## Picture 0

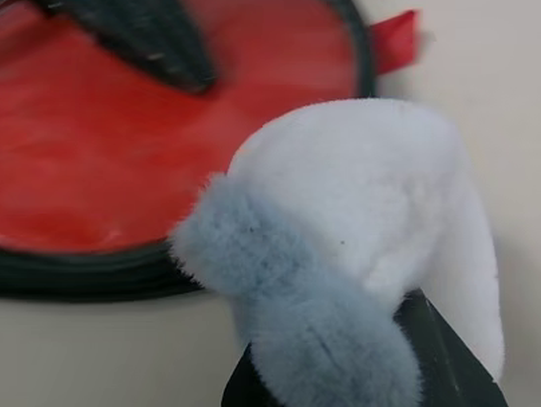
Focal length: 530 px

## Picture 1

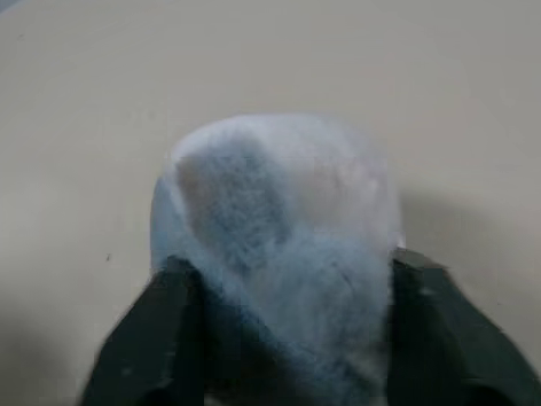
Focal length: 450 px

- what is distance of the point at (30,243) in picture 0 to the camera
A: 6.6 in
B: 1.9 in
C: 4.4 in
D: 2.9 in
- A
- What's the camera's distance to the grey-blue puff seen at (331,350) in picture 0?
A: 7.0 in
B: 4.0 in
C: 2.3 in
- C
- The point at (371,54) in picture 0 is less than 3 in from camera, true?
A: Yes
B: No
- B
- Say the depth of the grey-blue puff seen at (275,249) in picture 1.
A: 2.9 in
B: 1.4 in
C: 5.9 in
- A
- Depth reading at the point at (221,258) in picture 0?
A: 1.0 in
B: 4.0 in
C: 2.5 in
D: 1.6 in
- C
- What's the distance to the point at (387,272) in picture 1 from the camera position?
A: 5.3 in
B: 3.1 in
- B
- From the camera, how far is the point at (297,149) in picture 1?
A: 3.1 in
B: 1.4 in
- A
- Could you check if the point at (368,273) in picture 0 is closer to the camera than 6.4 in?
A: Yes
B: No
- A
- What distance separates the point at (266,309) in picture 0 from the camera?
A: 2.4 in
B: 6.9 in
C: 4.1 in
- A
